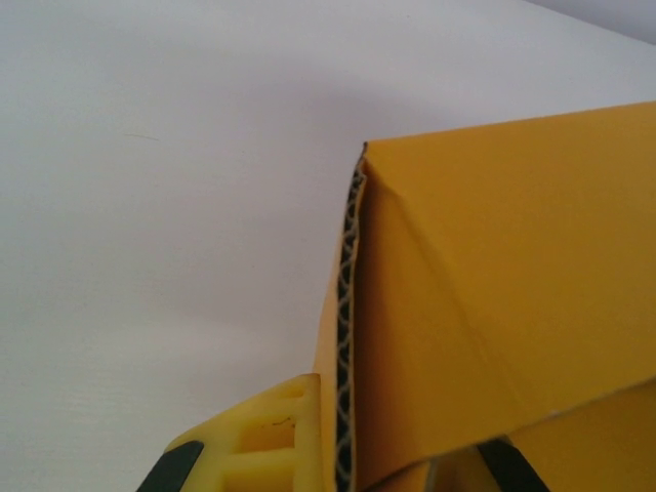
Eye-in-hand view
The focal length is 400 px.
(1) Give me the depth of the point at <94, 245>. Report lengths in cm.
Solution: 21.1
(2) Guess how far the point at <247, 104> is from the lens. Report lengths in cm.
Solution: 27.4
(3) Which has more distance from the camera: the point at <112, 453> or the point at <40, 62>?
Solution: point at <40, 62>
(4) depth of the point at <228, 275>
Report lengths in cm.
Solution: 23.0
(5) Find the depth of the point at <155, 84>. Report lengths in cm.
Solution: 25.6
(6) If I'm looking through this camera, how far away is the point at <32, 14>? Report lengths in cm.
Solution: 24.4
